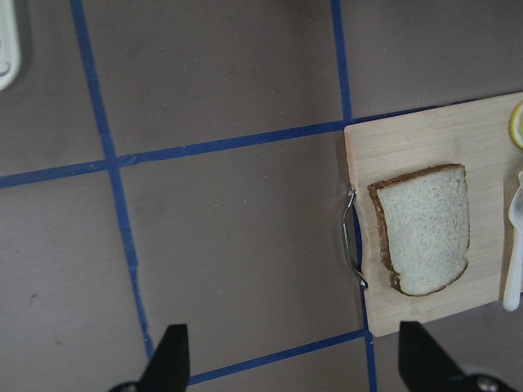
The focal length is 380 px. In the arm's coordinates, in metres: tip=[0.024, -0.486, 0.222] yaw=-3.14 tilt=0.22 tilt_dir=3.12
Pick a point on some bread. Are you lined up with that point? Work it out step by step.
Bread: pixel (422, 206)
Where the gripper would land: (226, 228)
Error right in the image: about 0.205 m
Error up in the image: about 0.016 m
Image right, in the arm's axes = (cos(yaw), sin(yaw)) = (cos(-3.14), sin(-3.14)) = (-1.000, -0.002)
Image up, in the arm's axes = (-sin(yaw), cos(yaw)) = (0.002, -1.000)
Move = error right * image right + error up * image up = 0.205 * (-1.000, -0.002) + 0.016 * (0.002, -1.000) = (-0.205, -0.016) m
Target = tip + move = (0.024, -0.486) + (-0.205, -0.016) = (-0.181, -0.502) m
Distance to move = sqrt((-0.205)^2 + (-0.016)^2) = 0.206 m
Lined up (within 0.02 m)? 0.206 >= 0.02, so no
